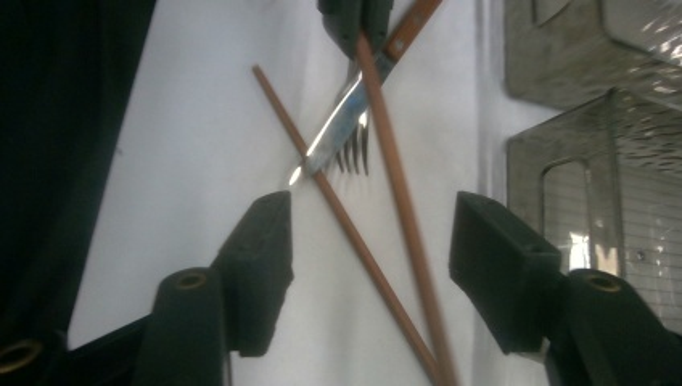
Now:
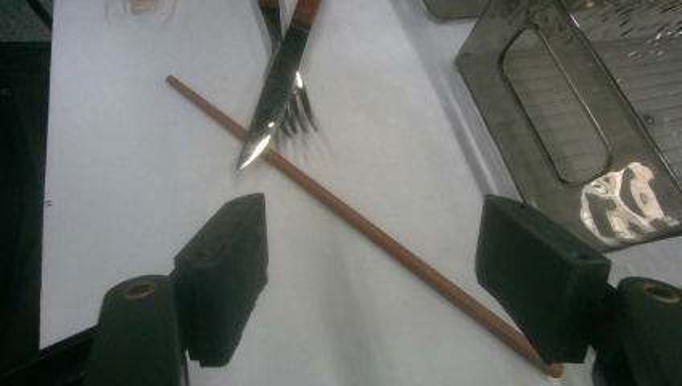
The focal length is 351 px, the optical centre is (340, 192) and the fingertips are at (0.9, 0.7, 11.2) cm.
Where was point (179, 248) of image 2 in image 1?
[222, 241]
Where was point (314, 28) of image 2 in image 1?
[400, 64]
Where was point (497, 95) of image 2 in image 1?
[528, 188]
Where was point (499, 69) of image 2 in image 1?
[541, 176]
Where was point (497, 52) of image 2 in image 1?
[546, 162]
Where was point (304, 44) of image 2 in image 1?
[386, 77]
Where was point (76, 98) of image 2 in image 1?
[168, 57]
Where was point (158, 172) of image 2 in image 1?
[219, 156]
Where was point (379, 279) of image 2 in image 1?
[366, 313]
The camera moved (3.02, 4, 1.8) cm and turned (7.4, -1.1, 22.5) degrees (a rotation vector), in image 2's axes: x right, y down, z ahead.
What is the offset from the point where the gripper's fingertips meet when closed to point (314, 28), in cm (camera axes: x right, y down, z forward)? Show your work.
In image 1: (400, 64)
Lens distortion: small
Corrected for the turn = (400, 64) rotated by (-7.4, 1.1, -22.5) degrees = (361, 98)
Disparity in y = 98 − 28 = 70 px
Pixels from centre = 98 − 192 = -94 px
Depth = (focal length × move down − pixels from centre × move ahead) ÷ disparity = (351 × 4 − (-94) × 1.8) ÷ 70 = (1404 − (-169.2)) ÷ 70 = 1573.2 ÷ 70 = 22.5 cm
Right of the camera = (x − centre x) × depth ÷ focal length = (314 − 340) × 22.5 ÷ 351 = -1.7 cm
Down from the camera = (y − centre y) × depth ÷ focal length = (28 − 192) × 22.5 ÷ 351 = -10.5 cm
From the fingertips = (right, down, depth) − fingertips = (-1.7, -10.5, 22.5) − (0.9, 0.7, 11.2) = (-2.6, -11.2, 11.3) cm
Between the fingers? no
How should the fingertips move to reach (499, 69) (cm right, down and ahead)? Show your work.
In image 1: (541, 176)
Lens distortion: small
Corrected for the turn = (541, 176) rotated by (-7.4, 1.1, -22.5) degrees = (535, 143)
Disparity in y = 143 − 69 = 74 px
Pixels from centre = 143 − 192 = -49 px
Depth = (focal length × move down − pixels from centre × move ahead) ÷ disparity = (351 × 4 − (-49) × 1.8) ÷ 74 = (1404 − (-88.2)) ÷ 74 = 1492.2 ÷ 74 = 20.2 cm
Right of the camera = (x − centre x) × depth ÷ focal length = (499 − 340) × 20.2 ÷ 351 = 9.2 cm
Down from the camera = (y − centre y) × depth ÷ focal length = (69 − 192) × 20.2 ÷ 351 = -7.1 cm
From the fingertips = (right, down, depth) − fingertips = (9.2, -7.1, 20.2) − (0.9, 0.7, 11.2) = (8.3, -7.8, 9.0) cm
Between the fingers? no
